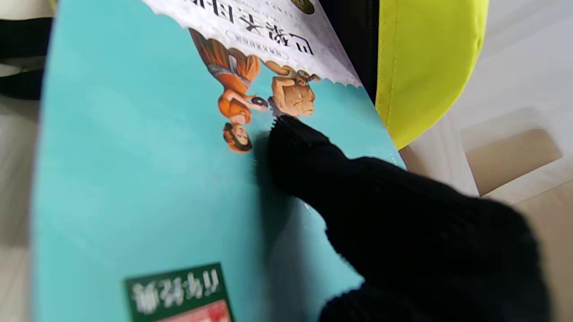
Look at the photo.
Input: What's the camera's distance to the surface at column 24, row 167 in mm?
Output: It's about 135mm away.
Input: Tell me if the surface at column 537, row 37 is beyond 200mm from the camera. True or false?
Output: True.
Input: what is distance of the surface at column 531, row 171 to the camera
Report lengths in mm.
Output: The surface at column 531, row 171 sits about 416mm away.
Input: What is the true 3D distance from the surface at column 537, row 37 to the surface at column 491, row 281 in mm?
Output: ~683mm
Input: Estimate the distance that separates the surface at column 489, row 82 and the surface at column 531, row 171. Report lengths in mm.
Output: I get 204mm.
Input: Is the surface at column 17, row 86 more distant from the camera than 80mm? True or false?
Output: True.
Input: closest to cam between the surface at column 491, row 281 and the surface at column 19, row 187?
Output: The surface at column 491, row 281 is nearer the lens.
